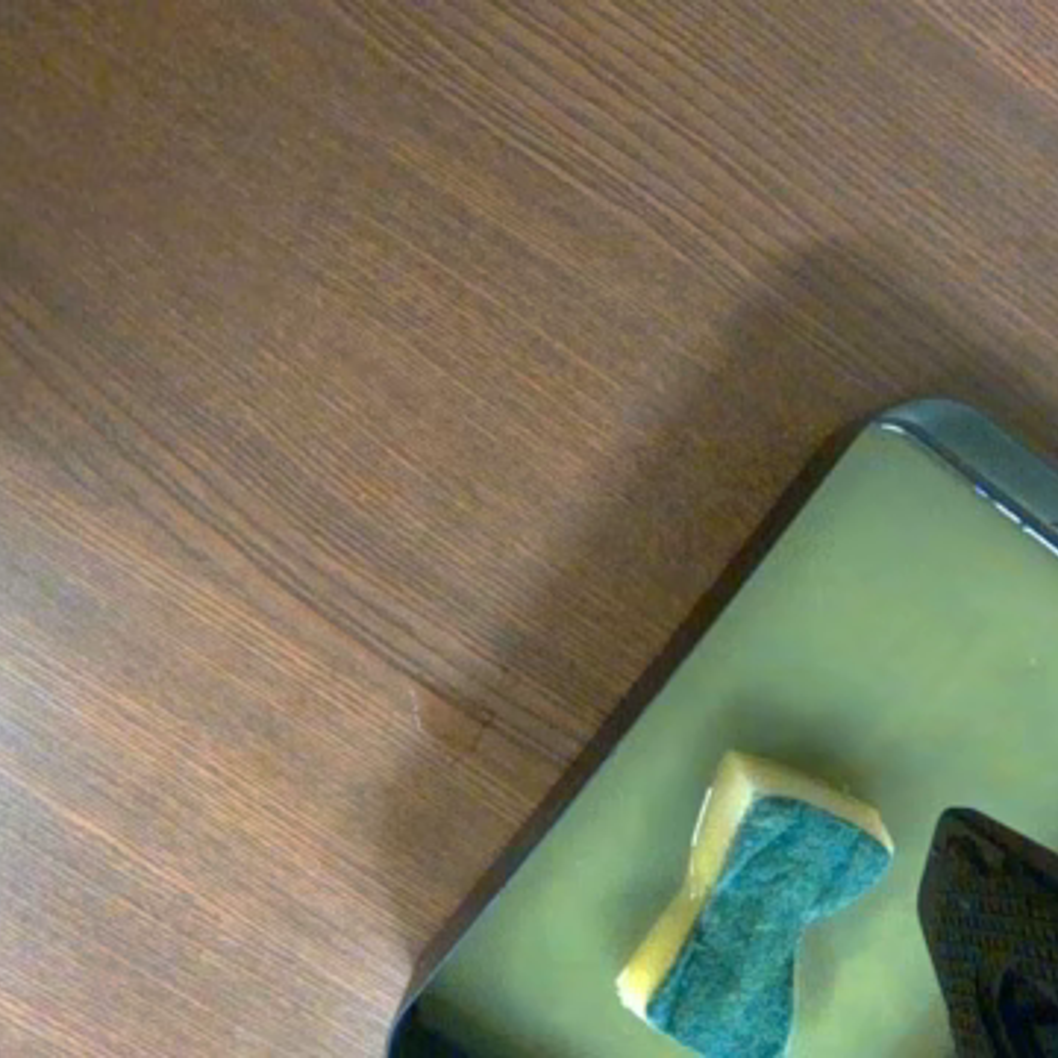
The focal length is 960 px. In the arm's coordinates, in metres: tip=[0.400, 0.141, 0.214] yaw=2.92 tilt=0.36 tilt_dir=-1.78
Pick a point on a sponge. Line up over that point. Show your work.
Sponge: at (794, 847)
Where the gripper would land: (463, 571)
Offset right in the picture ~ 0.103 m
Offset up in the picture ~ -0.081 m
Picture right, in the arm's axes = (cos(yaw), sin(yaw)) = (cos(2.92), sin(2.92)) = (-0.976, 0.220)
Picture up, in the arm's axes = (-sin(yaw), cos(yaw)) = (-0.220, -0.976)
Move = offset right * picture right + offset up * picture up = 0.103 * (-0.976, 0.220) + (-0.081) * (-0.220, -0.976) = (-0.083, 0.102) m
Target = tip + move = (0.400, 0.141) + (-0.083, 0.102) = (0.317, 0.243) m
Distance to move = sqrt((-0.083)**2 + 0.102**2) = 0.132 m
Lined up before moving (within 0.02 m)? 0.132 >= 0.02, so no
